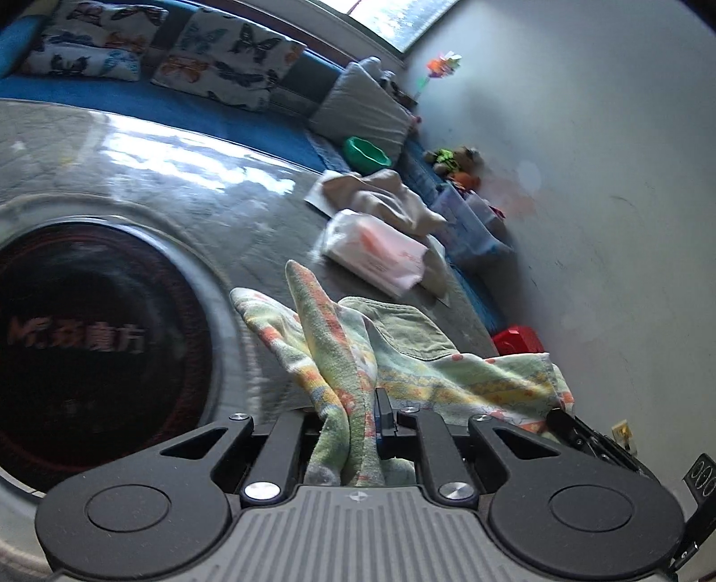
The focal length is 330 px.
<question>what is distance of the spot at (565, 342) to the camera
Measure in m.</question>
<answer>1.401 m</answer>
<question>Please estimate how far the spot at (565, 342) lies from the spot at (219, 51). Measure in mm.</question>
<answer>2166 mm</answer>
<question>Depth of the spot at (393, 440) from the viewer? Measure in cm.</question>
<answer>10.0 cm</answer>
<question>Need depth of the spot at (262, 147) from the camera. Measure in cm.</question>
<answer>120.8 cm</answer>
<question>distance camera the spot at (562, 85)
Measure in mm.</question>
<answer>1354 mm</answer>
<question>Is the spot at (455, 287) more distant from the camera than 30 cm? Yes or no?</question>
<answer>yes</answer>
